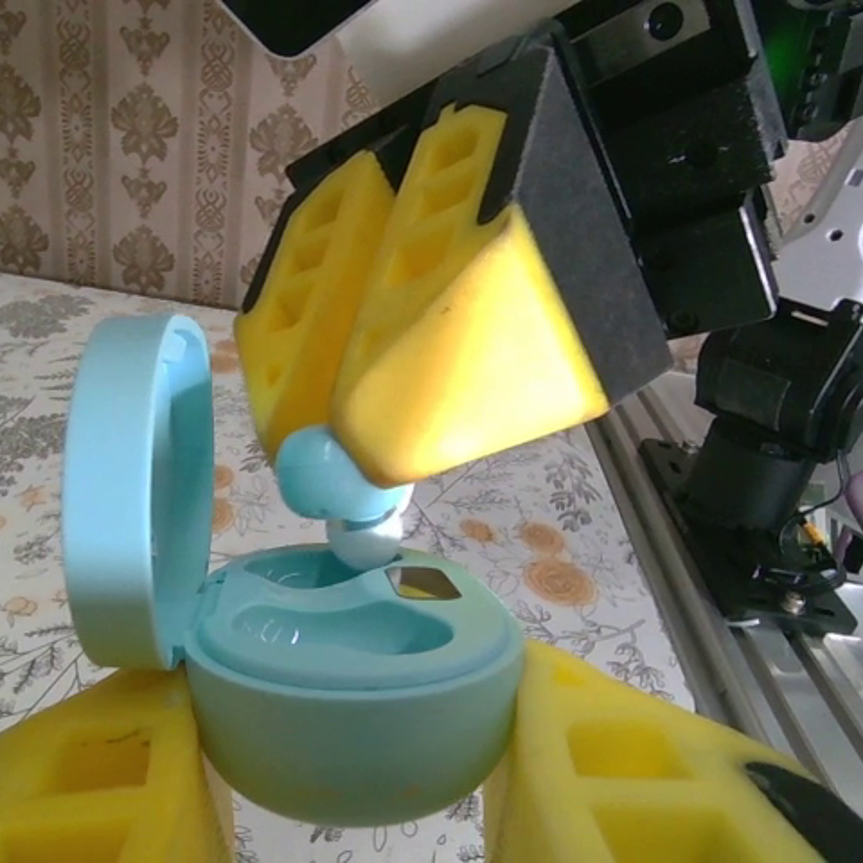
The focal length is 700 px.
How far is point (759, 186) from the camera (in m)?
0.13
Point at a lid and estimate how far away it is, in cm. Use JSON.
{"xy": [126, 486], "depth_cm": 6.1}
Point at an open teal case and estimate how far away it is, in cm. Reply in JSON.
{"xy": [360, 693], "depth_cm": 6.5}
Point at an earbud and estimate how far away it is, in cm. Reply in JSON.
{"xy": [338, 482], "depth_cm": 9.8}
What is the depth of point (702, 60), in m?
0.12
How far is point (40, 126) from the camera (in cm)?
70.3
